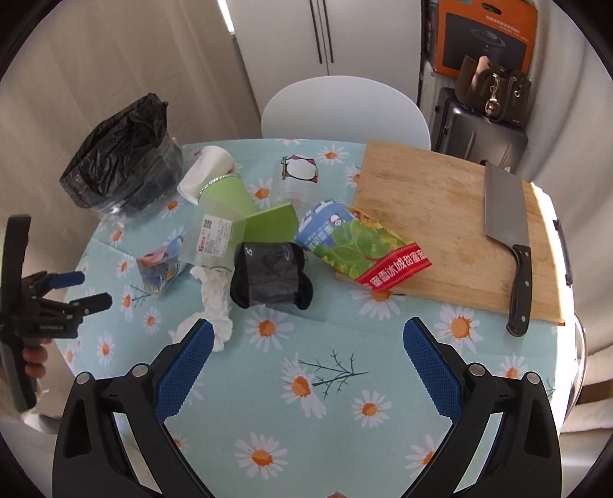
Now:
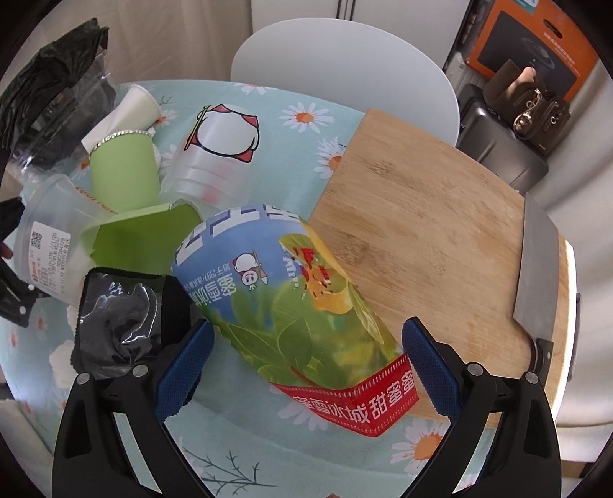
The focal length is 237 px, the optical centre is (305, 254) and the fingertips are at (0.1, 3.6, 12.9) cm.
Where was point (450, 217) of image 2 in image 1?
[429, 190]
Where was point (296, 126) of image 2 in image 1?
[328, 161]
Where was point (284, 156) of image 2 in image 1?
[327, 180]
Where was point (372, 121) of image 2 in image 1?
[372, 148]
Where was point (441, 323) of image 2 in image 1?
[436, 242]
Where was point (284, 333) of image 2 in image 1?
[358, 238]
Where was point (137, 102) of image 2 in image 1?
[220, 156]
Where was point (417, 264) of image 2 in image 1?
[414, 217]
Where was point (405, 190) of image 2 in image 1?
[398, 182]
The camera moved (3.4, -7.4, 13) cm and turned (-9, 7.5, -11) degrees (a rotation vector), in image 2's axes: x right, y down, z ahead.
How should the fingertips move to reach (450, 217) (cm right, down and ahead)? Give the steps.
Match in image 1: (429, 190)
Lens distortion: too large to triangulate
Estimated depth ~ 16.4 cm
Right of the camera ~ 11.8 cm
Down from the camera ~ -3.0 cm
Offset = (right, down, depth) - fingertips = (11.8, -3.0, 16.4) - (0.1, 3.6, 12.9) = (11.7, -6.6, 3.5) cm
Between the fingers? no
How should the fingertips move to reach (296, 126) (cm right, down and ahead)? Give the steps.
Match in image 1: (328, 161)
Lens distortion: too large to triangulate
Estimated depth ~ 21.2 cm
Right of the camera ~ -0.9 cm
Down from the camera ~ -12.9 cm
Offset = (right, down, depth) - fingertips = (-0.9, -12.9, 21.2) - (0.1, 3.6, 12.9) = (-1.0, -16.5, 8.3) cm
Between the fingers? no
